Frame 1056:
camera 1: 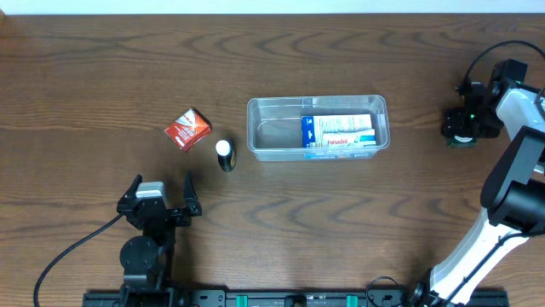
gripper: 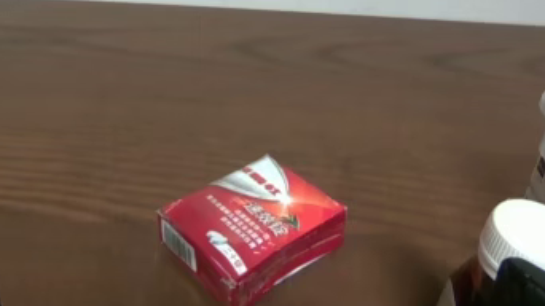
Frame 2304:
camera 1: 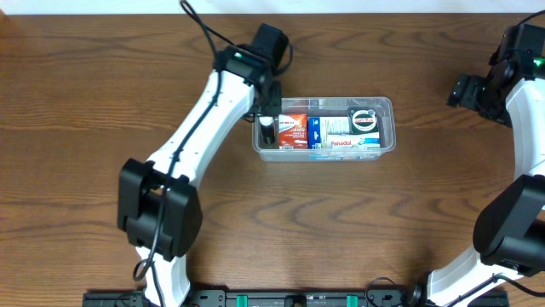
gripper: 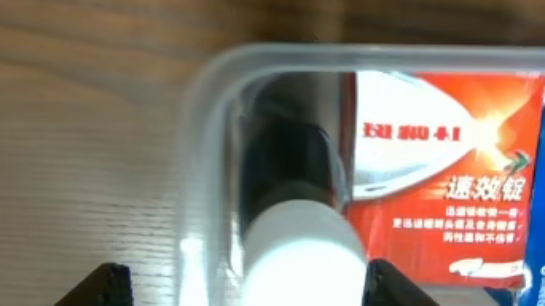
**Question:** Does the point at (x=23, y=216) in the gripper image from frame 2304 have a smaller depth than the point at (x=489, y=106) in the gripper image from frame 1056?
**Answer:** yep

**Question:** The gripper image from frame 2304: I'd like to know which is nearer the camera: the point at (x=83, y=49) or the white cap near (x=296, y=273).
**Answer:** the white cap near (x=296, y=273)

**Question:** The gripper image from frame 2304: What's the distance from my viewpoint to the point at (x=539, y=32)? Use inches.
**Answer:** 8.7 inches

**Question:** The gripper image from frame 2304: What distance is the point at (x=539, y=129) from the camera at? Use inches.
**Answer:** 7.5 inches

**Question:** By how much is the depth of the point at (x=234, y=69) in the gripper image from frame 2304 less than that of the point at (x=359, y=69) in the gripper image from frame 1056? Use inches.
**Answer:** 11.8 inches

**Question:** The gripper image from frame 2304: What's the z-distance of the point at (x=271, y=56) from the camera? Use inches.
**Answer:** 8.3 inches

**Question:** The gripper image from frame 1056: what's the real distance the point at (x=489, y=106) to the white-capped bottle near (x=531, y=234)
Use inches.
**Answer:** 12.0 inches

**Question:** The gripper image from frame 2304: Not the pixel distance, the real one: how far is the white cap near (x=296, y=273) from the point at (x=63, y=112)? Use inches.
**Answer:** 5.4 inches

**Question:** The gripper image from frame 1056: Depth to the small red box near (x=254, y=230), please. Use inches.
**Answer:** 11.2 inches

